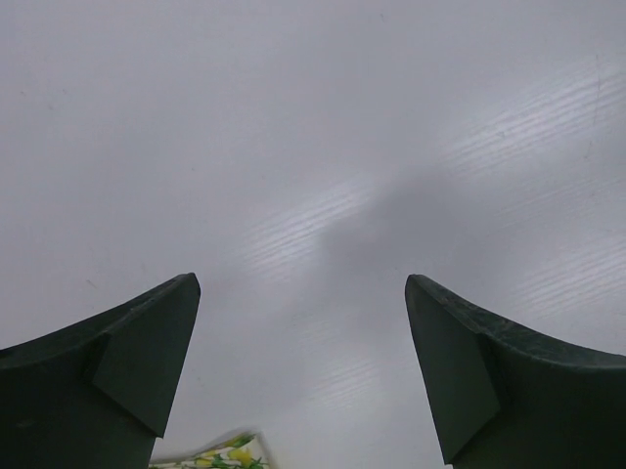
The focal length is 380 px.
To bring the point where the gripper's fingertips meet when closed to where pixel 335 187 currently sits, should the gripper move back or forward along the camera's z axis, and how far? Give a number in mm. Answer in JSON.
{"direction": "forward", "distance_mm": 136}

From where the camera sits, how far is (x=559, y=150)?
10.11 inches

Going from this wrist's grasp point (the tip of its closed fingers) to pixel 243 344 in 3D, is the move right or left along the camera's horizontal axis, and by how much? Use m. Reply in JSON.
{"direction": "left", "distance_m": 0.053}

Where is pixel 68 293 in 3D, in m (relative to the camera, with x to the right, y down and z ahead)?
(-0.217, 0.047, 0.334)

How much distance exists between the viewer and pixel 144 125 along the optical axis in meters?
0.31

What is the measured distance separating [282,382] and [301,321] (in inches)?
2.08

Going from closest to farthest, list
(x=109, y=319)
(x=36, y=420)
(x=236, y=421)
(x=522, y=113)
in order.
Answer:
(x=36, y=420) < (x=109, y=319) < (x=522, y=113) < (x=236, y=421)

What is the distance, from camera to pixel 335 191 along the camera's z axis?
0.937 ft

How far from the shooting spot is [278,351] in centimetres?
30.3

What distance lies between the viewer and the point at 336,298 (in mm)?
291

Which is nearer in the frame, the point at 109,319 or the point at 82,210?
the point at 109,319

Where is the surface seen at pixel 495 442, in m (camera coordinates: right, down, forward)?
(0.037, 0.042, 0.079)

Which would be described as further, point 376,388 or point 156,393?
point 376,388

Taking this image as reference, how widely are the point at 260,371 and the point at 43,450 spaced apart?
0.25 meters

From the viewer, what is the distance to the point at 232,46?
0.29 m

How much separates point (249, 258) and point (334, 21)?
0.19 metres

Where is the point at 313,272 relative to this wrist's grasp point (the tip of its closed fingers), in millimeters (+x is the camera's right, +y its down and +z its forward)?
(4, 8, 144)

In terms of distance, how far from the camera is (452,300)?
0.11m

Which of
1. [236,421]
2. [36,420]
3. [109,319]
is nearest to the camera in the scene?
[36,420]

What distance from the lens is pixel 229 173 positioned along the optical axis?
11.78 inches

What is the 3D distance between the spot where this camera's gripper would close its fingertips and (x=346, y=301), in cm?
14.7

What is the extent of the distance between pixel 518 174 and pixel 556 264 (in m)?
0.07

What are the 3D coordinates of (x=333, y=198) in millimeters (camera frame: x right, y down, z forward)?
(13, -31, 286)

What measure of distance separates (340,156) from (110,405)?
229 millimetres

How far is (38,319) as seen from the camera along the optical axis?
1.121ft

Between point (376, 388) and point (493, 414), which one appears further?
point (376, 388)
